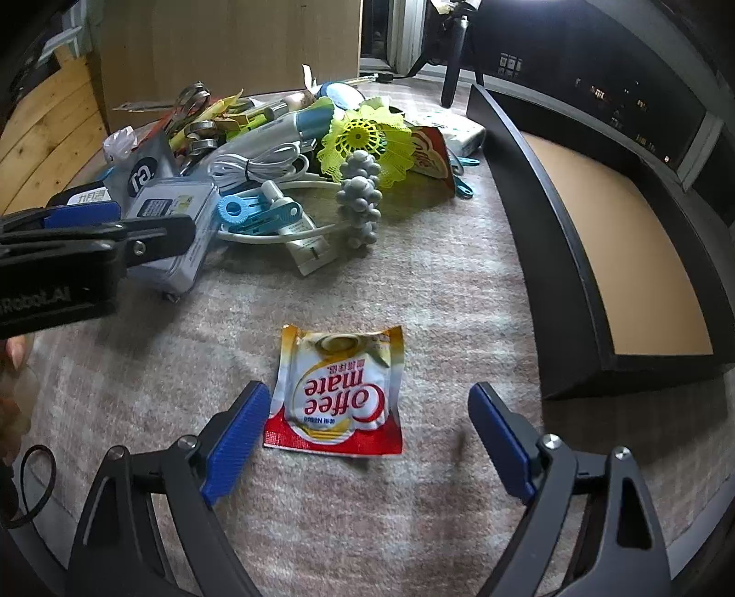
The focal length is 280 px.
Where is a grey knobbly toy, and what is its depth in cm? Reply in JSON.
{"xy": [358, 198], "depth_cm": 14.0}
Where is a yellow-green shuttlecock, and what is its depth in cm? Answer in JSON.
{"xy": [376, 131], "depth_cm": 15.9}
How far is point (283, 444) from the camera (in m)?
0.116
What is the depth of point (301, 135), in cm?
17.9
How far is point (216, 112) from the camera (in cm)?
18.6
